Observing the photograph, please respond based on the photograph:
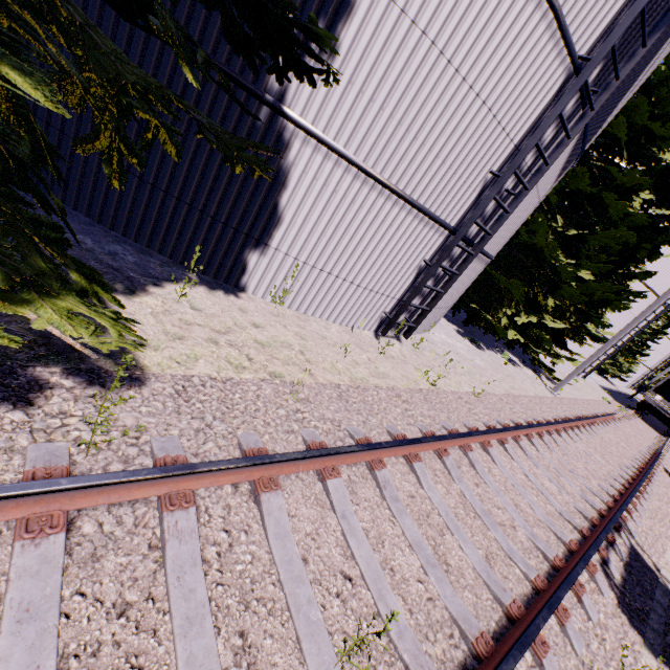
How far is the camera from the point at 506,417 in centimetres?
795

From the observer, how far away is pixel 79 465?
94.2 inches

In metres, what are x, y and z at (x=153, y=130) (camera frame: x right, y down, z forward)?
(-1.78, -2.01, 3.29)

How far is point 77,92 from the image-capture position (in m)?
2.88

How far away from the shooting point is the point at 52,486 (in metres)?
1.99

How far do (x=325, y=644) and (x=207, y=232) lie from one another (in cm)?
524

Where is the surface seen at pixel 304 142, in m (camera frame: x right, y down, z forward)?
(-0.45, -2.80, 4.89)

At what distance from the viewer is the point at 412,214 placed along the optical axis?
20.0 feet

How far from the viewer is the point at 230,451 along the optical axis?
3150 mm

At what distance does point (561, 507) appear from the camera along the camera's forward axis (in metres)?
5.93

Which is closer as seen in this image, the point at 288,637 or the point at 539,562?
the point at 288,637

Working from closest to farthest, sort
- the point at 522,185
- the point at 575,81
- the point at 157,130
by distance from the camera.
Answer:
the point at 157,130
the point at 575,81
the point at 522,185

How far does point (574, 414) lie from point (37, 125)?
51.2 ft

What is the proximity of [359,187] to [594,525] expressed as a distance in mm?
7164

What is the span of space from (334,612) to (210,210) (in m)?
5.20

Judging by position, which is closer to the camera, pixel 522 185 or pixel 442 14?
pixel 442 14

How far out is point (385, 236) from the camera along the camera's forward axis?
20.3 ft

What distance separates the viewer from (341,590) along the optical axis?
2734 millimetres

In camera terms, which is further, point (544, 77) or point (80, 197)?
point (544, 77)

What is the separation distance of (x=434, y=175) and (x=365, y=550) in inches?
221

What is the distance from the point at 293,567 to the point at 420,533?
1631mm

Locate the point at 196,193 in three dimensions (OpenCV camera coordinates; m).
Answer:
(-2.09, -2.14, 5.05)

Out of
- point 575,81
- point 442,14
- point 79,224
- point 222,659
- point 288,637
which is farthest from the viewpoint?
point 575,81
